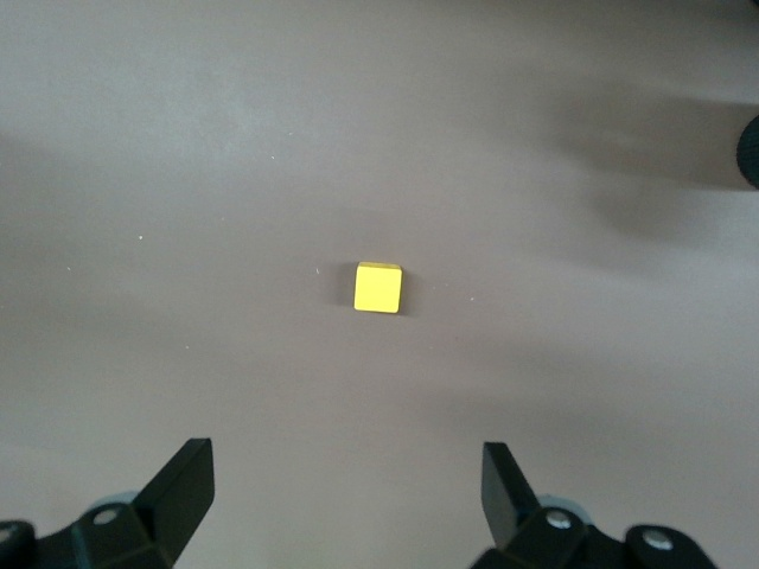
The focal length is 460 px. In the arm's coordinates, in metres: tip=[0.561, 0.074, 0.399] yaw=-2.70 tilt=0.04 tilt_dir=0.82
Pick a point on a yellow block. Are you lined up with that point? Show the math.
Yellow block: pixel (377, 281)
Going straight down, the gripper lands at: (381, 298)
Error right in the picture ≈ -0.003 m
Error up in the picture ≈ 0.019 m
Picture right, in the arm's axes = (cos(yaw), sin(yaw)) = (cos(-2.70), sin(-2.70)) = (-0.904, -0.427)
Picture up, in the arm's axes = (-sin(yaw), cos(yaw)) = (0.427, -0.904)
Move = error right · picture right + error up · picture up = -0.003 · (-0.904, -0.427) + 0.019 · (0.427, -0.904) = (0.011, -0.016) m
Target = tip + move = (0.561, 0.074) + (0.011, -0.016) = (0.572, 0.058) m
Distance to move = √(0.011² + (-0.016)²) = 0.019 m
Lined up (within 0.02 m)? 0.019 < 0.02, so yes
